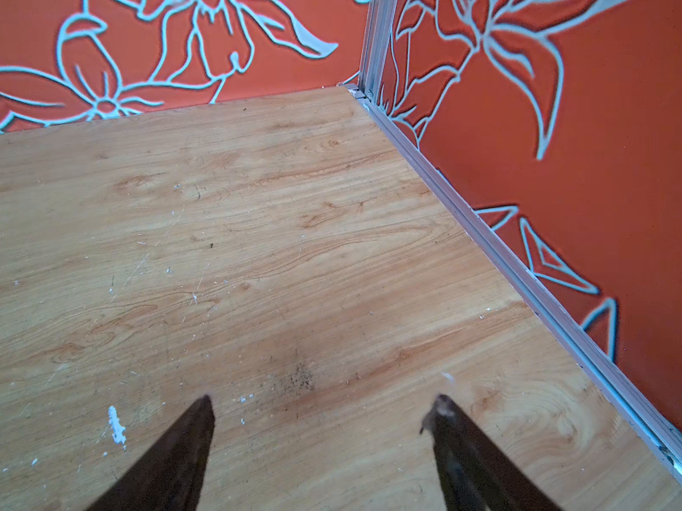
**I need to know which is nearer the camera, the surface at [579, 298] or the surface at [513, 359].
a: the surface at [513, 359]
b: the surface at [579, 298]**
a

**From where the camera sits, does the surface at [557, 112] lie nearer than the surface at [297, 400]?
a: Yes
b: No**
b

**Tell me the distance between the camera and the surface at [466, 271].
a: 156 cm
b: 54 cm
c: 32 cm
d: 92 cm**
c

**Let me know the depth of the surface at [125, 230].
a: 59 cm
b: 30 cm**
b

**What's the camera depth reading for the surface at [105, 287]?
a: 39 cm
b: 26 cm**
b

